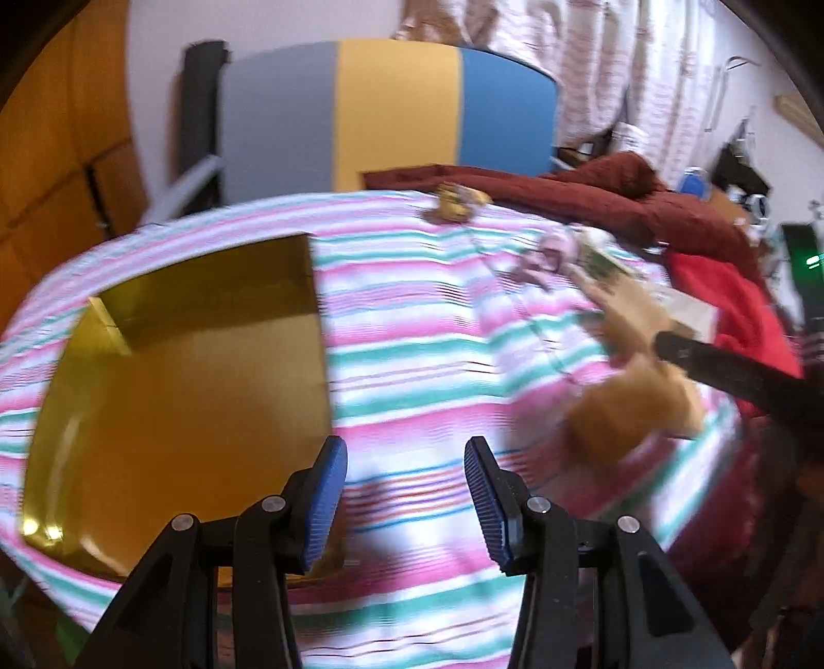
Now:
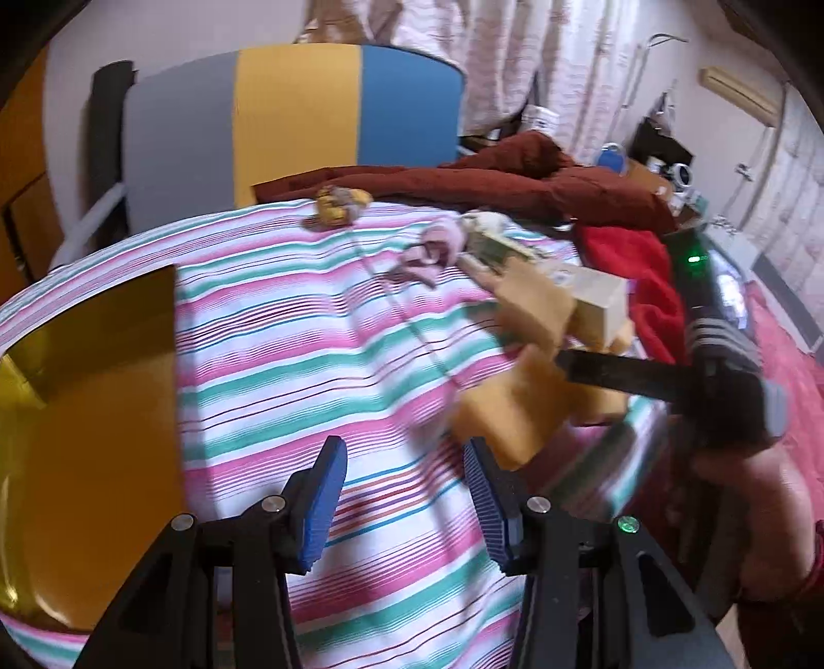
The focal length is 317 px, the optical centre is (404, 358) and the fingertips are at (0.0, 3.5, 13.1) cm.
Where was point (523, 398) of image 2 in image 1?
[633, 401]
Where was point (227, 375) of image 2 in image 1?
[361, 344]
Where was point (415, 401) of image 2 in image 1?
[535, 391]
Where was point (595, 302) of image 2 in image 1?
[689, 324]
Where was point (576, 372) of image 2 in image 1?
[697, 369]
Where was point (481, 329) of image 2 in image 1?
[590, 336]
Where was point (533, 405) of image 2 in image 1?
[640, 409]
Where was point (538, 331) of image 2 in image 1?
[640, 344]
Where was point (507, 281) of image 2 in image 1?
[615, 294]
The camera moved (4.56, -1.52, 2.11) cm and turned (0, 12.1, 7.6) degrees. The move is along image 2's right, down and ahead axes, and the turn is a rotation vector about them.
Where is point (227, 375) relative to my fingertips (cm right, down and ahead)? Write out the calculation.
Match in image 1: (361, 344)
Lens distortion: too large to triangulate
Estimated depth ≈ 21.0 cm
Right of the camera ≈ -13.2 cm
Down from the camera ≈ 1.3 cm
Offset = (right, down, depth) − fingertips = (-13.2, 1.3, 21.0) − (0.0, 3.5, 13.1) = (-13.2, -2.2, 7.9) cm
Would the fingertips close on that exact spot? no
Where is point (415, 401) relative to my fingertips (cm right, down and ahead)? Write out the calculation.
Match in image 1: (535, 391)
Lens distortion: too large to triangulate
Estimated depth ≈ 22.4 cm
Right of the camera = (x − centre x) × depth ÷ focal length = (415 − 404) × 22.4 ÷ 317 = 0.8 cm
Down from the camera = (y − centre y) × depth ÷ focal length = (401 − 358) × 22.4 ÷ 317 = 3.0 cm
Offset = (right, down, depth) − fingertips = (0.8, 3.0, 22.4) − (0.0, 3.5, 13.1) = (0.8, -0.5, 9.3) cm
Would the fingertips close on that exact spot? no
